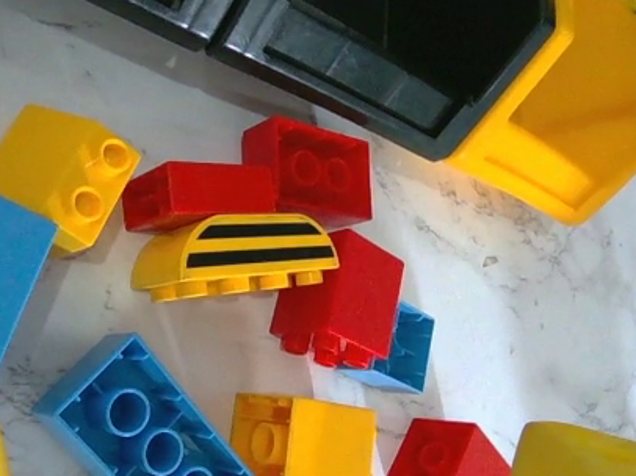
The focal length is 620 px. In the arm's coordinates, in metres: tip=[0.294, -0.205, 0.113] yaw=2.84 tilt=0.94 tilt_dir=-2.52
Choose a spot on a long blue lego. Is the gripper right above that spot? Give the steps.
Long blue lego: at (121, 415)
Going straight down, the gripper lands at: (56, 418)
Error right in the picture ≈ 0.019 m
Error up in the picture ≈ 0.000 m
Picture right, in the arm's axes = (cos(yaw), sin(yaw)) = (cos(2.84), sin(2.84)) = (-0.955, 0.297)
Picture up, in the arm's axes = (-sin(yaw), cos(yaw)) = (-0.297, -0.955)
Move = error right × picture right + error up × picture up = 0.019 × (-0.955, 0.297) + 0.000 × (-0.297, -0.955) = (-0.018, 0.006) m
New position = tip + move = (0.294, -0.205) + (-0.018, 0.006) = (0.276, -0.199) m
Length of the move = √((-0.018)² + 0.006²) = 0.019 m
Lined up (within 0.02 m)? 0.019 < 0.02, so yes
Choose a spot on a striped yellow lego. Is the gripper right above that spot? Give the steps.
Striped yellow lego: at (229, 254)
Going straight down, the gripper lands at: (56, 418)
Error right in the picture ≈ 0.044 m
Error up in the picture ≈ 0.047 m
Picture right, in the arm's axes = (cos(yaw), sin(yaw)) = (cos(2.84), sin(2.84)) = (-0.955, 0.297)
Picture up, in the arm's axes = (-sin(yaw), cos(yaw)) = (-0.297, -0.955)
Move = error right × picture right + error up × picture up = 0.044 × (-0.955, 0.297) + 0.047 × (-0.297, -0.955) = (-0.056, -0.032) m
New position = tip + move = (0.294, -0.205) + (-0.056, -0.032) = (0.238, -0.237) m
Length of the move = √((-0.056)² + (-0.032)²) = 0.064 m
Lined up (within 0.02 m)? 0.064 ≥ 0.02, so no
